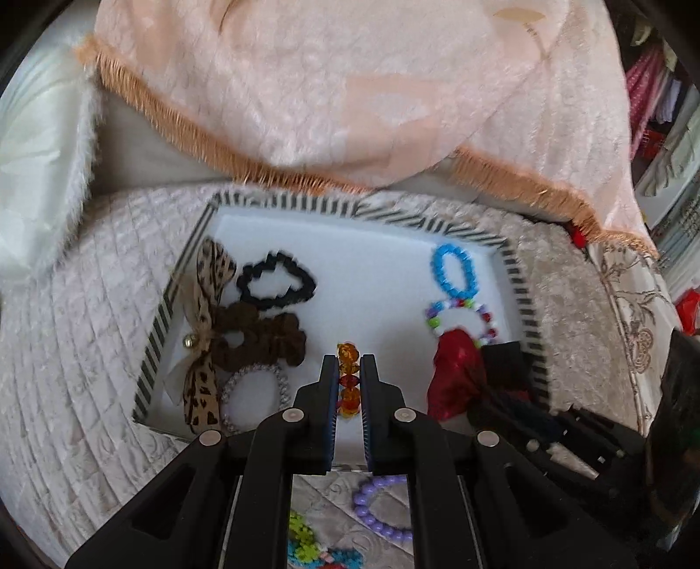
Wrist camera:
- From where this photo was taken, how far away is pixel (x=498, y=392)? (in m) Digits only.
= 0.139
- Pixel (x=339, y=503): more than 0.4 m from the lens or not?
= No
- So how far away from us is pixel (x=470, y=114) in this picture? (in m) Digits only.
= 0.224
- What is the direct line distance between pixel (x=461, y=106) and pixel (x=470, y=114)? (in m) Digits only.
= 0.014
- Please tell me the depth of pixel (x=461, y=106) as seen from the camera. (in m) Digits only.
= 0.219
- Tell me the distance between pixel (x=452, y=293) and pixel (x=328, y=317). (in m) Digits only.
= 0.125
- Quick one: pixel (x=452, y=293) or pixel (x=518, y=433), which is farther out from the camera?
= pixel (x=452, y=293)
